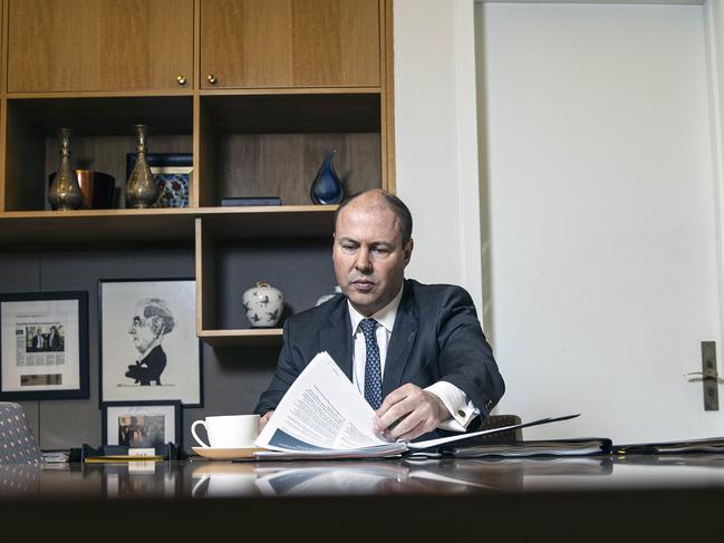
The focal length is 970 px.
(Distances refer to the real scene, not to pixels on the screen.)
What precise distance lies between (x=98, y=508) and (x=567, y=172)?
330cm

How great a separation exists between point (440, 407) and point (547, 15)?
2207 mm

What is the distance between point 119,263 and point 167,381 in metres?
0.46

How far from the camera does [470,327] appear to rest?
239 cm

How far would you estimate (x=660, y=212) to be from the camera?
3.39m

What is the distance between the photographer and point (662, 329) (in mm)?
3365

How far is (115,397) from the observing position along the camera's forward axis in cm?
340

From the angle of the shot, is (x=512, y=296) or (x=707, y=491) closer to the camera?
(x=707, y=491)

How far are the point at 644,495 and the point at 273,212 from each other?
2863 millimetres

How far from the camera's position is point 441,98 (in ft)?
10.7

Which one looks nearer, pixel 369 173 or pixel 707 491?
pixel 707 491

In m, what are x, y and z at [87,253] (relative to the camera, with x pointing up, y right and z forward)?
(0.06, -0.98, 3.48)

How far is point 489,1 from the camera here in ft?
11.3

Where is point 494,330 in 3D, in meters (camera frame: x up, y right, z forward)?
(-0.20, 0.46, 3.34)

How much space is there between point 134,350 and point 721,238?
2.08 metres

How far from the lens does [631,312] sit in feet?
11.0

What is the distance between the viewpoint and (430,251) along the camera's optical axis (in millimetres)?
3170

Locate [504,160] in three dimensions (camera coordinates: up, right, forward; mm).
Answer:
(391, 500, 3398)

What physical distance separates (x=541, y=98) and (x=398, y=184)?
67 cm

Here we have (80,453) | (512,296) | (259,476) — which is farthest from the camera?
(512,296)

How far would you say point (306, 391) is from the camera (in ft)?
4.53

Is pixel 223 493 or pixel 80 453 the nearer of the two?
pixel 223 493

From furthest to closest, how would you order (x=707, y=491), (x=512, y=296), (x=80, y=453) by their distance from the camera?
(x=512, y=296) > (x=80, y=453) > (x=707, y=491)
